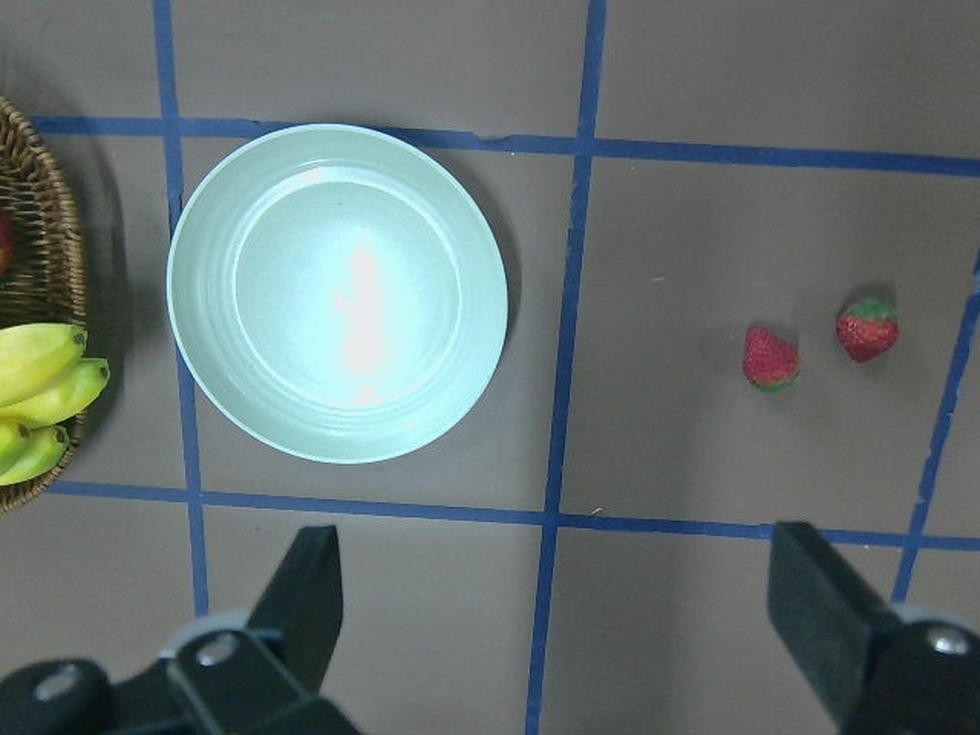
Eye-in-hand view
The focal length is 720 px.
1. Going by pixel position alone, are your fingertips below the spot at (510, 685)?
No.
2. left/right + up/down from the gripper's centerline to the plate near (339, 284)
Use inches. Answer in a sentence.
Move 4.5 in to the left and 1.2 in up.
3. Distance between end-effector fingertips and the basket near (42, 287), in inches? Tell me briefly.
approx 16.0 in
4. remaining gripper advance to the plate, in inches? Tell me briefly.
Looks like 10.9 in.
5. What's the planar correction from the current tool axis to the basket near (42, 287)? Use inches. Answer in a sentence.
To line the gripper up with the basket near (42, 287) in its own frame, it should move 11.6 in to the left and 1.1 in up.
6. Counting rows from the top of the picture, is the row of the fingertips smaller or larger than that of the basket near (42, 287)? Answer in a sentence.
The row number is larger for the fingertips.
